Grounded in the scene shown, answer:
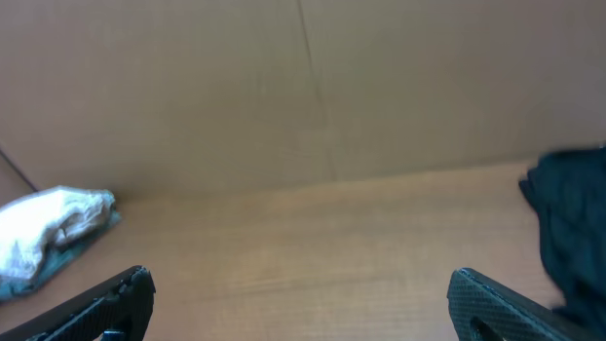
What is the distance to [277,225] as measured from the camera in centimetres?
56.1

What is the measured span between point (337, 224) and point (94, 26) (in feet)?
1.846

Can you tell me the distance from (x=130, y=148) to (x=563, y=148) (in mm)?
855

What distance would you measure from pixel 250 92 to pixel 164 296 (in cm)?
36.8

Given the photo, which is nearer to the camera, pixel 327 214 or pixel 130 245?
pixel 327 214

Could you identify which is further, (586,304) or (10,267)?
(10,267)

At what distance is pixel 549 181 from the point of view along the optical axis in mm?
441

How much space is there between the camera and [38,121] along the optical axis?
0.715 m

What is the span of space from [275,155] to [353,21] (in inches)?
11.38

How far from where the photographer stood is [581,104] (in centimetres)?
49.9

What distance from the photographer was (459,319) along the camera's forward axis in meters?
0.090

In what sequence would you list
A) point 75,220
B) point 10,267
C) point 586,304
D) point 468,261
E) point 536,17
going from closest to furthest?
1. point 586,304
2. point 468,261
3. point 536,17
4. point 10,267
5. point 75,220

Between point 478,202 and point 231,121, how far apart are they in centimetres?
45.7

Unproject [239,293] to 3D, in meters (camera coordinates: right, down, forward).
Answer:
(-0.089, 0.171, 0.437)

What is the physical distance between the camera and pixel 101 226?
688mm

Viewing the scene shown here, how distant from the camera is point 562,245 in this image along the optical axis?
0.357m

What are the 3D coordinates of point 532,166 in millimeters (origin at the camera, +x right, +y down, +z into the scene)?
(384, -7, 528)

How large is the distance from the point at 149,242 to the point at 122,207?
0.246 metres

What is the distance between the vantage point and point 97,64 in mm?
606

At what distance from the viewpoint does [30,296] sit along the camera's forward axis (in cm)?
54.8

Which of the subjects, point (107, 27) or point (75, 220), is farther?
point (75, 220)

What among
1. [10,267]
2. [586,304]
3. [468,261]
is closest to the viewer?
[586,304]

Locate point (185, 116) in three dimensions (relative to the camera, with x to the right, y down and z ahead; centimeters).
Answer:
(-23.8, -10.9, 63.6)
